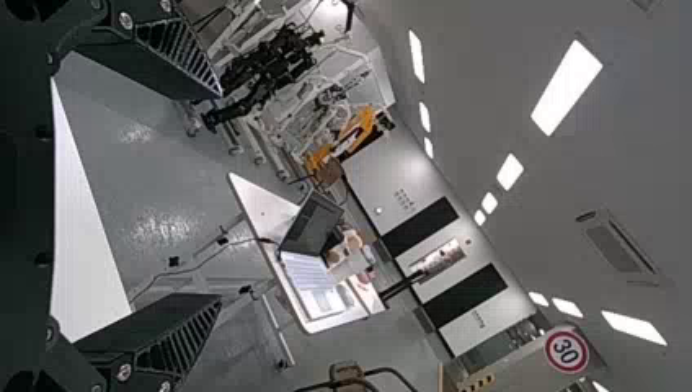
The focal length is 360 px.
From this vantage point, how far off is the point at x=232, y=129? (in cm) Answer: Estimated at 366.1 centimetres.
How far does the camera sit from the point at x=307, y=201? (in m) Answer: The camera is 1.155 metres from the point at x=307, y=201.
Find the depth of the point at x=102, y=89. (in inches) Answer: About 86.1 inches from the camera.
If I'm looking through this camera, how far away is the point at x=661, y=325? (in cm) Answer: 370.4 centimetres or so.
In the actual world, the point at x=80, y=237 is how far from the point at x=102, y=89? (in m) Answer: It's about 2.244 metres.
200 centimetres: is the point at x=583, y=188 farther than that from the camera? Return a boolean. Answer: True
